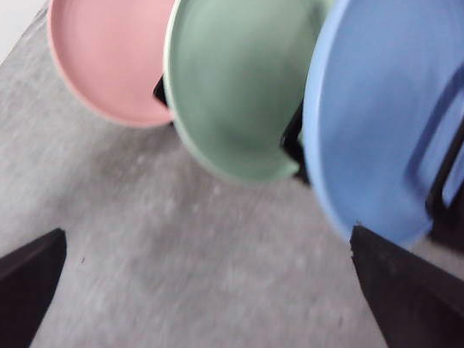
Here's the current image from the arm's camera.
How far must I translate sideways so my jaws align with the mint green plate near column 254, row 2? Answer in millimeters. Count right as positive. +38
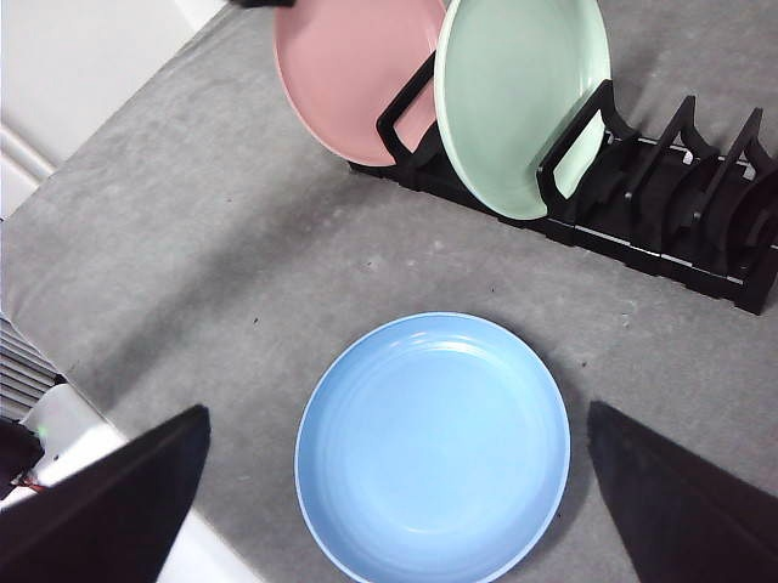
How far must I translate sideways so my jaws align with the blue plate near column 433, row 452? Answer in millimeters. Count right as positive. +25
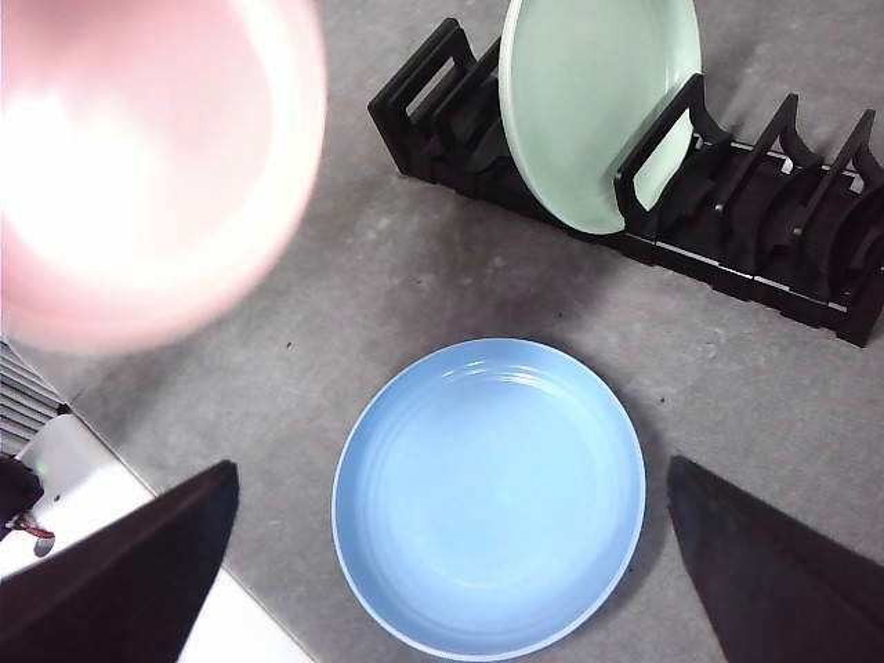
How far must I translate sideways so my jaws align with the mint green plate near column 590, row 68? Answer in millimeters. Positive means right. +93
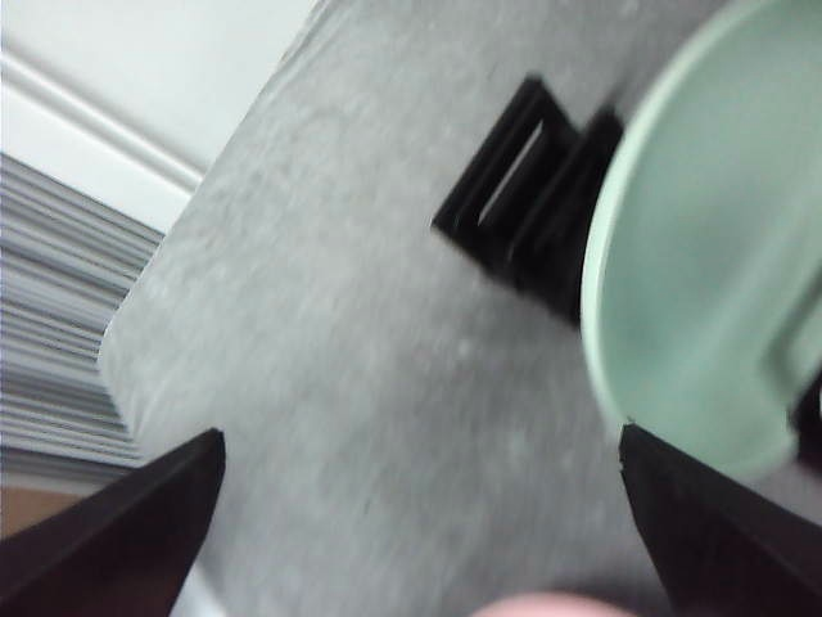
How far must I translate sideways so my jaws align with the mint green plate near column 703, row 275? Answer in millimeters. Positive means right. +119
